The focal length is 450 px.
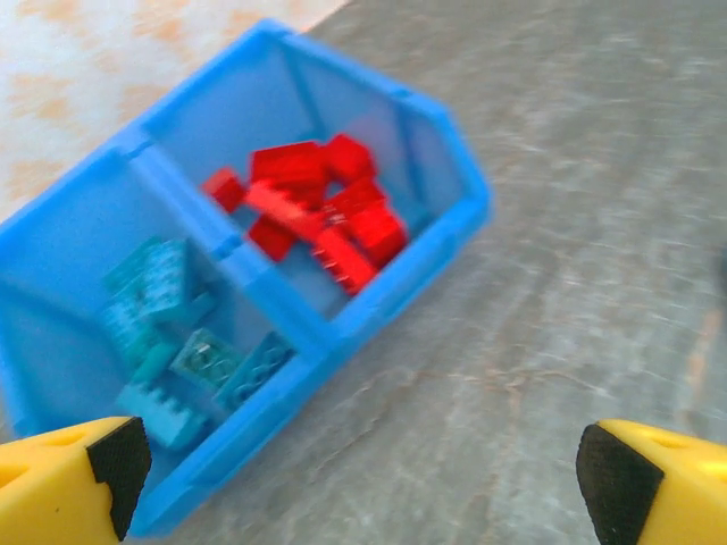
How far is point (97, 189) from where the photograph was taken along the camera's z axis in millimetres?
347

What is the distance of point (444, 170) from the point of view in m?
0.307

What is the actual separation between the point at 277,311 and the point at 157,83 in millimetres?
379

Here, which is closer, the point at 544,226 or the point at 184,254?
the point at 544,226

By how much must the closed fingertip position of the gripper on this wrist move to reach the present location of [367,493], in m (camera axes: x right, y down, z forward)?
(0.005, 0.105, 0.189)

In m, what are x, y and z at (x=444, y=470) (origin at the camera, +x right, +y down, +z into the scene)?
(0.054, 0.123, 0.277)

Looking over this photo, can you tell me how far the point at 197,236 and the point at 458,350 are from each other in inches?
7.41

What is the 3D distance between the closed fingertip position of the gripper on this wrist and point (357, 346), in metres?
0.202

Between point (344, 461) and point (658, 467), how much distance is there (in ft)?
0.820

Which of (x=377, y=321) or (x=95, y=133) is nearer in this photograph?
(x=377, y=321)

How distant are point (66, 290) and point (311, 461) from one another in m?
0.253

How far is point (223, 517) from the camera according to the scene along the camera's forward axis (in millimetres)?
299

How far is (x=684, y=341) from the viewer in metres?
0.276

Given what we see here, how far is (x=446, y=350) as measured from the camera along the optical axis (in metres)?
0.313

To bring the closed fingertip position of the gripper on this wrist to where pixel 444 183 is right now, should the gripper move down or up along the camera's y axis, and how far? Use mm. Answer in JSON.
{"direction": "up", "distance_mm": 99}

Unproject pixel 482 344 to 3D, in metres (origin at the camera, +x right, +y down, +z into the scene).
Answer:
(0.086, 0.049, 0.308)

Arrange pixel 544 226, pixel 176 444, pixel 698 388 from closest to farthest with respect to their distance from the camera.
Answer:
pixel 698 388 < pixel 176 444 < pixel 544 226

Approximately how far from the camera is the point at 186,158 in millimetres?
380

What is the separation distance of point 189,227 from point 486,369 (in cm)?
21.4

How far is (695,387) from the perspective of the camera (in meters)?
0.263

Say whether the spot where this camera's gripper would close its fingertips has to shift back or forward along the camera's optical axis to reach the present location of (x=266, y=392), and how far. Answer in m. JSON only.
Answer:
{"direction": "forward", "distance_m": 0.176}

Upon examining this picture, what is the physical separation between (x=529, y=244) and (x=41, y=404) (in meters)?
0.334

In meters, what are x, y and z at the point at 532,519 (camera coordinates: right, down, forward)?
(0.100, 0.141, 0.253)

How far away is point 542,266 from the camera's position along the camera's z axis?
324 millimetres

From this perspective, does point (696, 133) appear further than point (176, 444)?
Yes

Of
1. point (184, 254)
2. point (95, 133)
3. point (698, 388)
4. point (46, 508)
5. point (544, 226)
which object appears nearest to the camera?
point (46, 508)

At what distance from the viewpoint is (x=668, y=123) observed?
352 millimetres
